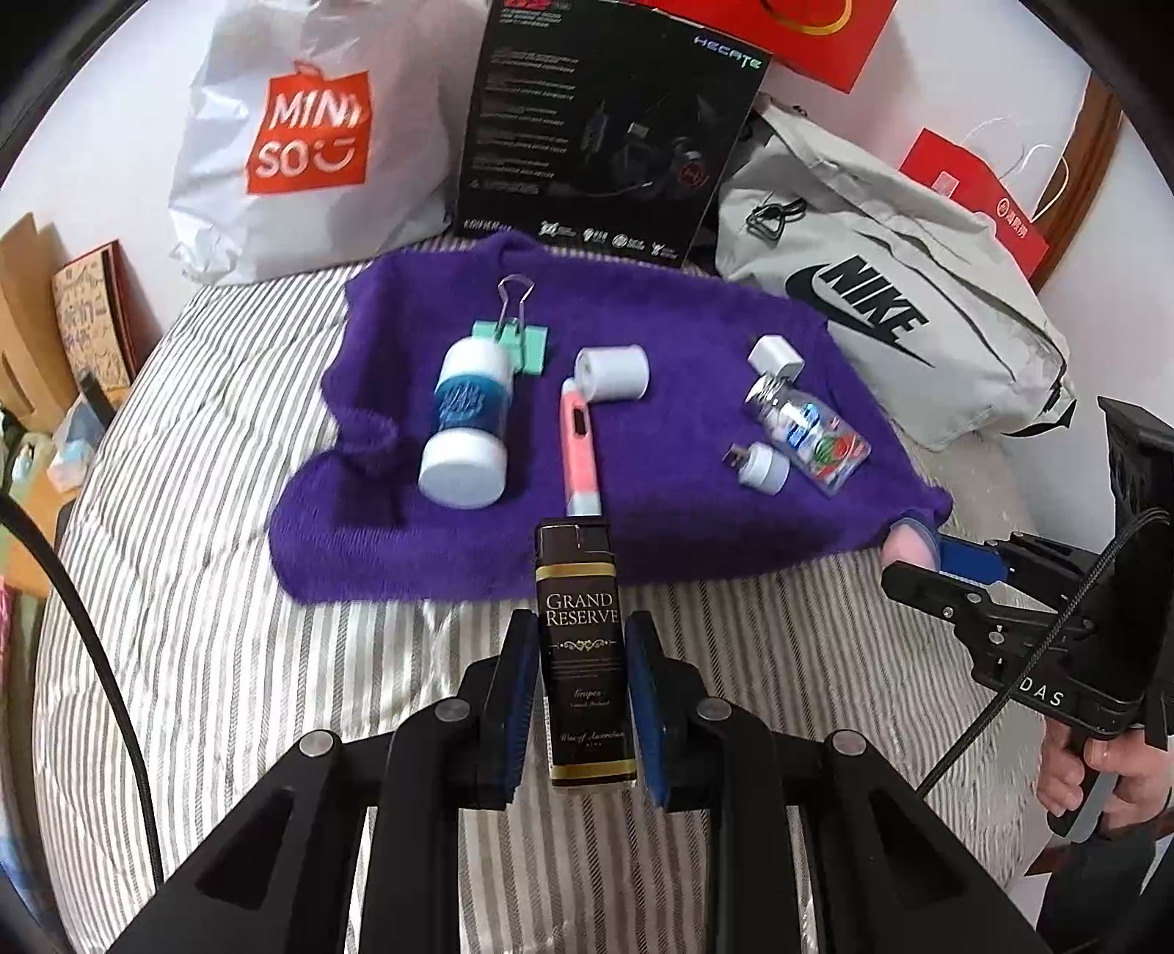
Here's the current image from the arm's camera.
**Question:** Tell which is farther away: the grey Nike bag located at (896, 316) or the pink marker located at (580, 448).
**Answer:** the grey Nike bag

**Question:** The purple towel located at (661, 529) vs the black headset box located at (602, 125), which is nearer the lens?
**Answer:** the purple towel

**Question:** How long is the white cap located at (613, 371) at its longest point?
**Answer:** 4.2 centimetres

